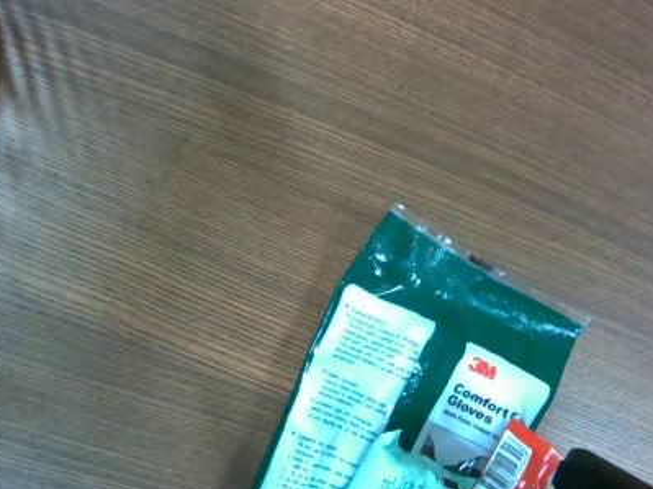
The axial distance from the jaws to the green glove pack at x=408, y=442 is 0.140 meters.
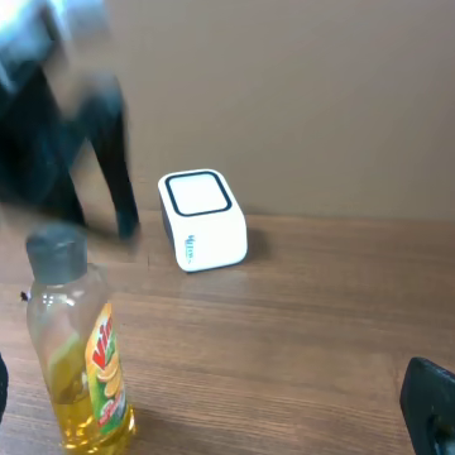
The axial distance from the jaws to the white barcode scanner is 0.369 meters.
